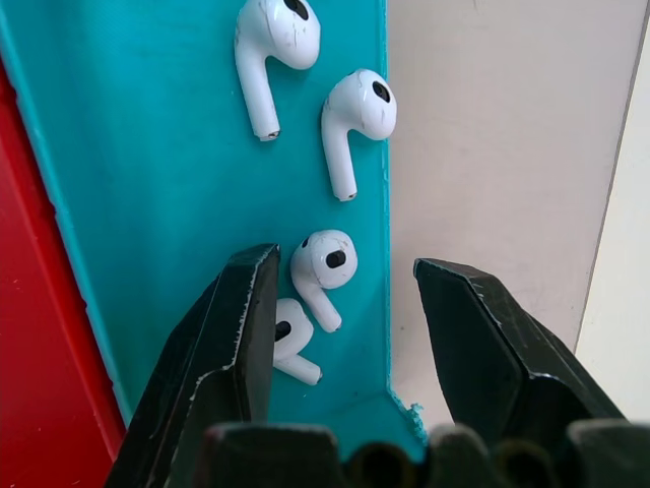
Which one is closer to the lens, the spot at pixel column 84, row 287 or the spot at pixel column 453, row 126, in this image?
spot at pixel column 84, row 287
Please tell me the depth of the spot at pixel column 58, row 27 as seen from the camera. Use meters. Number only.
0.08
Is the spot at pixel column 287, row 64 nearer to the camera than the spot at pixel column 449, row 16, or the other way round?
spot at pixel column 287, row 64
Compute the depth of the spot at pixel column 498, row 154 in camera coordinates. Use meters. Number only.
0.14
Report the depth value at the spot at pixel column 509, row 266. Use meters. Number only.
0.16
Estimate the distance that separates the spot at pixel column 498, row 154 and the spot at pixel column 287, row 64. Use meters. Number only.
0.08
